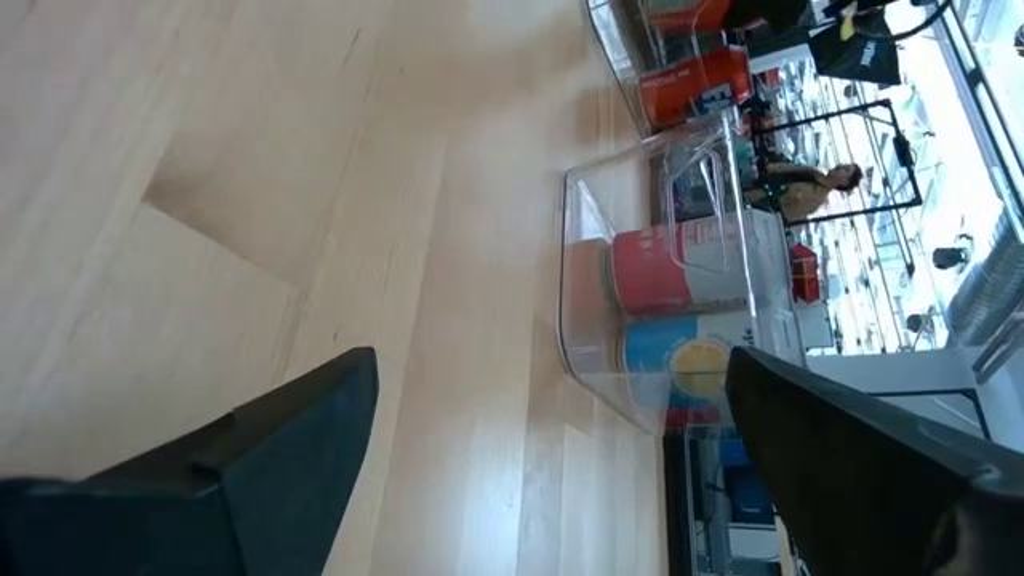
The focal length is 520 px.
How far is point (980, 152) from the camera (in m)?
3.247
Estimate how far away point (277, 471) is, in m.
0.067
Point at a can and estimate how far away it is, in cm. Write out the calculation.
Location: (677, 349)
Edge pixels: (685, 317), (694, 423)
Span in pixels = sqrt((694 - 685)**2 + (423 - 317)**2) = 106 px
Real span ~ 7.9 cm
Distance from the camera = focal length * real span / span in pixels = 520 * 7.9 / 106 = 38.8 cm
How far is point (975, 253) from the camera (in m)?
3.306
